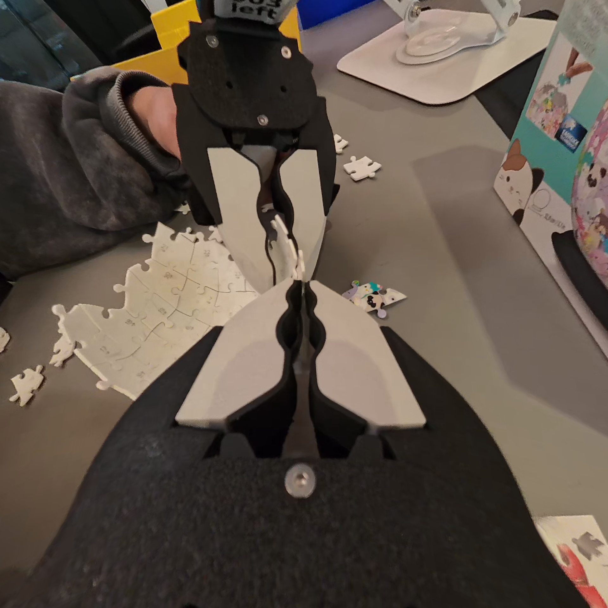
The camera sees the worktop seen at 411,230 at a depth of 20 cm.
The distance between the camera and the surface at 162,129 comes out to 19 cm.
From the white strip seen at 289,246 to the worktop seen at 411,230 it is 11 cm.
